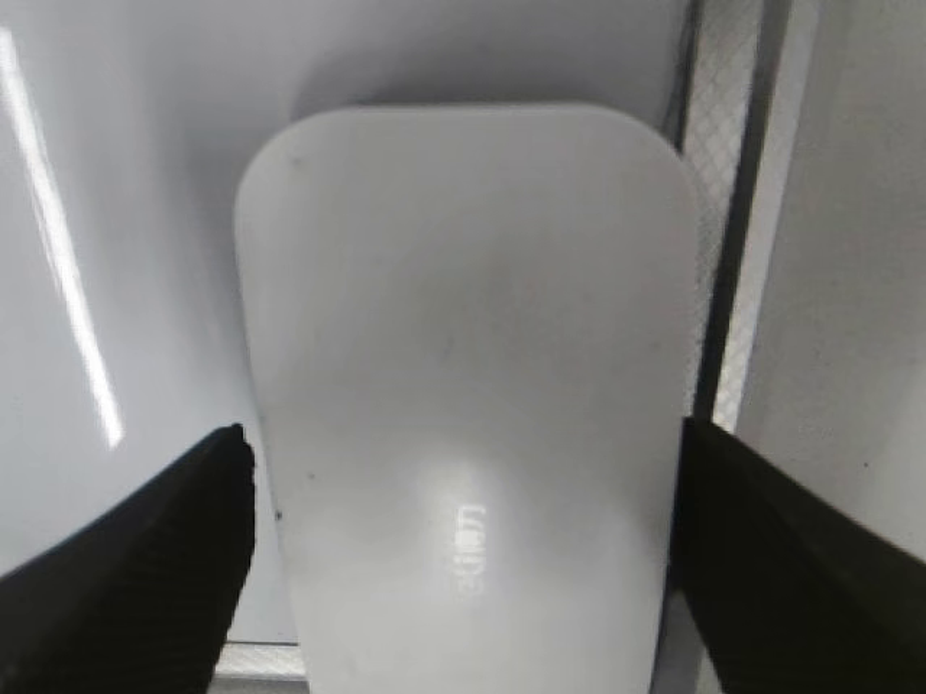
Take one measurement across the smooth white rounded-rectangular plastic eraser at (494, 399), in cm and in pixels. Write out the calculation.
Physical size ≈ 6.2 cm
Opposite edges: (259, 399), (685, 399)
Size in the image = 685 − 259 = 426 px
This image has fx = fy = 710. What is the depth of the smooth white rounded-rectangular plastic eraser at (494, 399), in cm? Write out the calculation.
Depth = focal length × physical size ÷ size in the image = 710 × 6.2 ÷ 426 = 10.3 cm
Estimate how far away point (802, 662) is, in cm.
7.8
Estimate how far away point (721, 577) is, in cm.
10.0
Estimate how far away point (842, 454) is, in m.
0.15
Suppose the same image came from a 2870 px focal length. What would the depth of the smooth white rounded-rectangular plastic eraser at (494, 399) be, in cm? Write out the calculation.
Depth = focal length × physical size ÷ size in the image = 2870 × 6.2 ÷ 426 = 41.8 cm
